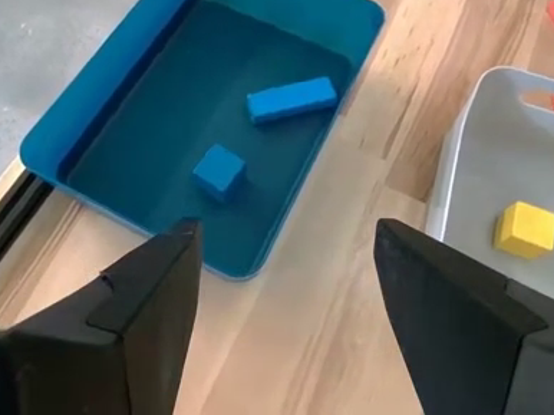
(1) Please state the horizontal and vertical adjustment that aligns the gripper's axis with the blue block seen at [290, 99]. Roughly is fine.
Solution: To center the blue block seen at [290, 99] on the tool axis, the gripper moves 2 cm to the right and 3 cm down.
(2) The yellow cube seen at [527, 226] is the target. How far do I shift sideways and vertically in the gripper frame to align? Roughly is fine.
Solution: The in-plane displacement from the gripper axis to the yellow cube seen at [527, 226] amounts to 19 cm to the right and 11 cm down.
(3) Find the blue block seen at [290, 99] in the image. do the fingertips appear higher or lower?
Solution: The fingertips are lower in the image.
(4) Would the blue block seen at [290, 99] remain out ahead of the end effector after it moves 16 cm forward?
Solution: Yes.
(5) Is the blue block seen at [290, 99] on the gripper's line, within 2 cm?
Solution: No.
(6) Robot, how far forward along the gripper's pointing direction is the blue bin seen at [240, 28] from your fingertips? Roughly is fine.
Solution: Depth-wise, along the approach, the blue bin lies in front of the fingers by 37 cm.
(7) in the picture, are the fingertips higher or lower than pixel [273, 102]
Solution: In the picture, the fingertips appear lower than pixel [273, 102].
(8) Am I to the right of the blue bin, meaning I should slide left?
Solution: Yes.
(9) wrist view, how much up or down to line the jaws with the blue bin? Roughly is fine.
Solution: Looking through the wrist camera, the vertical separation between the gripper's forward line and the blue bin is 2 cm up.
